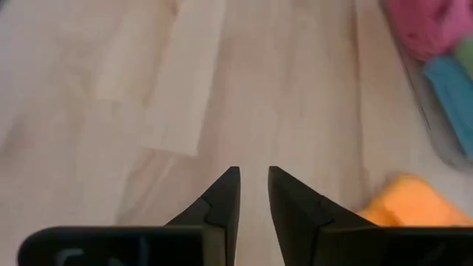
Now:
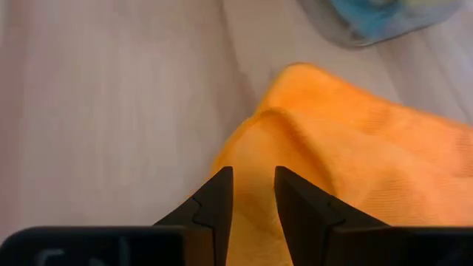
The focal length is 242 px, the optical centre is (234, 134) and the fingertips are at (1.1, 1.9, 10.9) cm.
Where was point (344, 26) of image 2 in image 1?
[462, 155]
